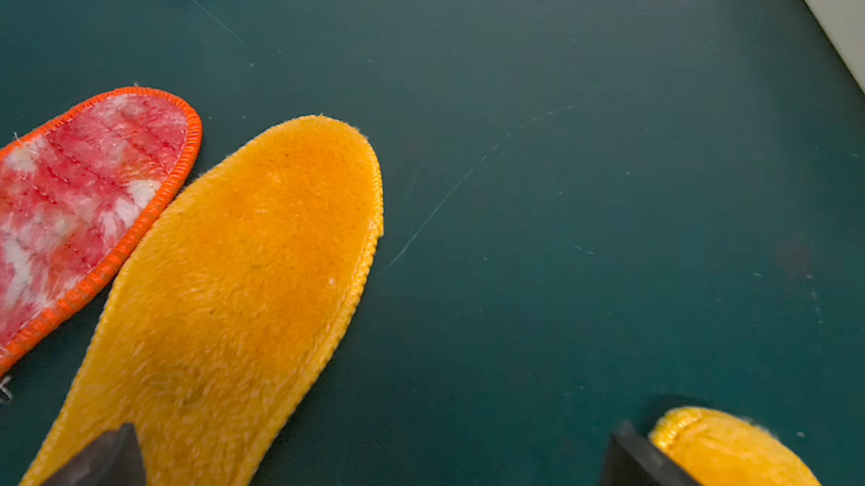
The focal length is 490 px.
Which way, left or right in the image, would the orange-yellow fleecy insole seen at [238, 286] be shoved if the red-and-white mottled insole seen at [1, 256] were pushed straight into it? Right
Numbering them 1 and 2 from the left in this photo, which gets number 1, the orange-yellow fleecy insole seen at [238, 286] or the red-and-white mottled insole seen at [1, 256]? The red-and-white mottled insole
